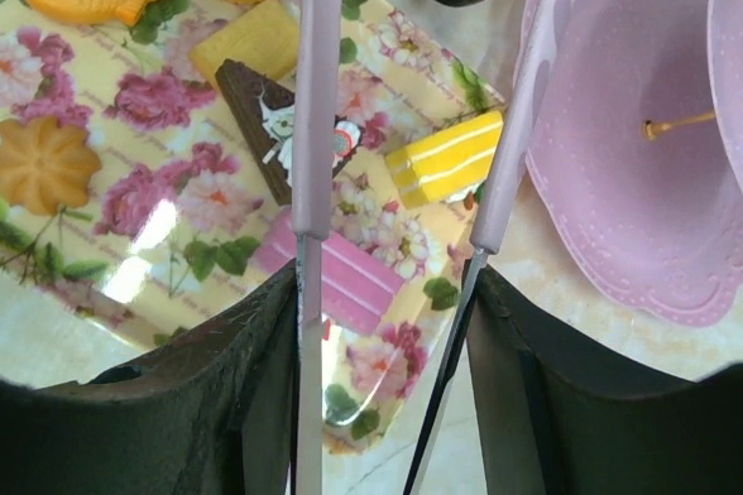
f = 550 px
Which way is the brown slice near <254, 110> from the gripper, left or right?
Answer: left
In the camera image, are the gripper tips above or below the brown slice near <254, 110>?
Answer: below
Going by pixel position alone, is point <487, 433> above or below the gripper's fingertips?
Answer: below
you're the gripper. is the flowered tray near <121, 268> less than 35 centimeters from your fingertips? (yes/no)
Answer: yes
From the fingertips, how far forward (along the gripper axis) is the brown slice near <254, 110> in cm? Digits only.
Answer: 10.2
